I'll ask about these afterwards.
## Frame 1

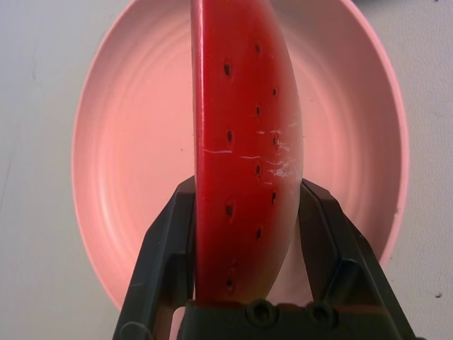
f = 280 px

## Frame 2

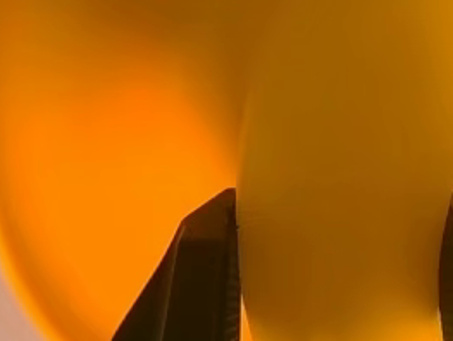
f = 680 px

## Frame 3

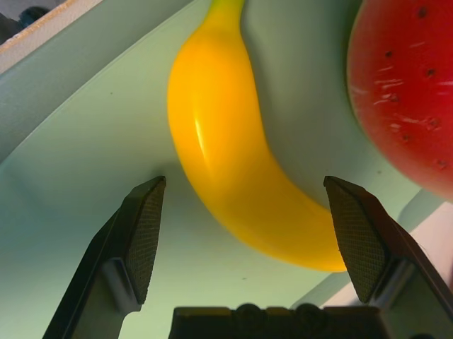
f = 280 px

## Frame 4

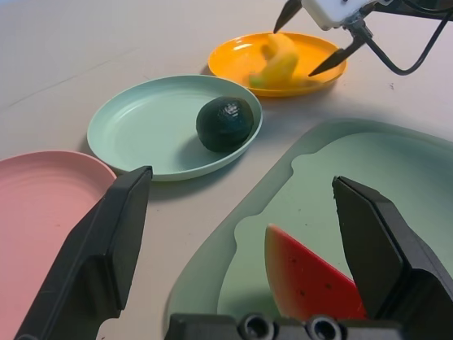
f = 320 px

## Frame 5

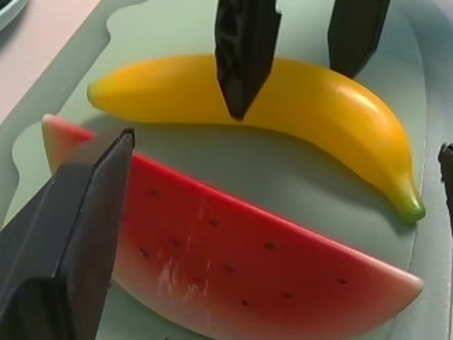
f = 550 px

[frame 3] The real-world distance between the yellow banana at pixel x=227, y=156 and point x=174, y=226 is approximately 0.05 meters.
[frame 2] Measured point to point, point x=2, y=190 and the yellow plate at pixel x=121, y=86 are 0.03 meters apart.
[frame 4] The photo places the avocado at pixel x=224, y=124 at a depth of 0.32 meters.
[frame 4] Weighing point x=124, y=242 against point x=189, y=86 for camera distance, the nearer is point x=124, y=242.
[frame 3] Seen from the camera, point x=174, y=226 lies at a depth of 0.14 meters.
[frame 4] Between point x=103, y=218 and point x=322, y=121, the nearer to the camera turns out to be point x=103, y=218.
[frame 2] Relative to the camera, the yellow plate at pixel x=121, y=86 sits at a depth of 0.15 meters.
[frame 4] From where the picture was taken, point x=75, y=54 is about 0.58 meters away.
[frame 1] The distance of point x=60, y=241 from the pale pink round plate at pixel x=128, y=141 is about 0.14 meters.
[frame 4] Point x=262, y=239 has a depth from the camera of 0.27 meters.
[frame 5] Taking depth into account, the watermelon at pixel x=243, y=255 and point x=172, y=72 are 0.11 meters apart.
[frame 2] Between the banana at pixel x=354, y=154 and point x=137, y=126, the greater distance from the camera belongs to point x=137, y=126.
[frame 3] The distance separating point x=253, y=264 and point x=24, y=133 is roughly 0.13 meters.
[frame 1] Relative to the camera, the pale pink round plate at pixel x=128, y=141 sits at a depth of 0.20 meters.
